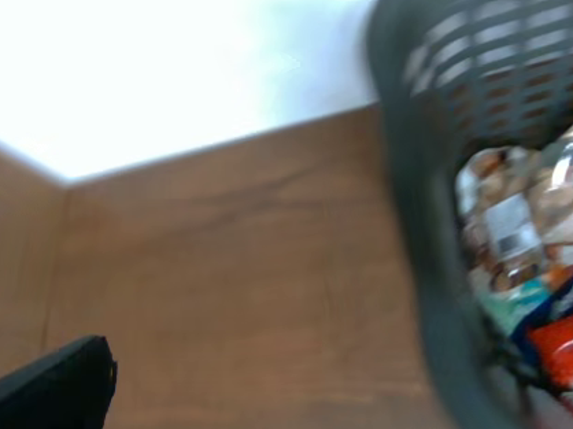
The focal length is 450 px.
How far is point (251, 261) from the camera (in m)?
0.558
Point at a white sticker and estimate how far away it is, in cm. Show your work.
Pixel: (516, 239)
Opposite edges: (501, 202), (519, 254)
Size in the image = √((519 - 501)² + (254 - 202)²) = 55 px
True size ≈ 4.7 cm
Depth = focal length × true size / size in the image = 450 × 4.7 / 55 = 38.5 cm
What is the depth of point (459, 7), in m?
0.296
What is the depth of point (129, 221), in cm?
64.1
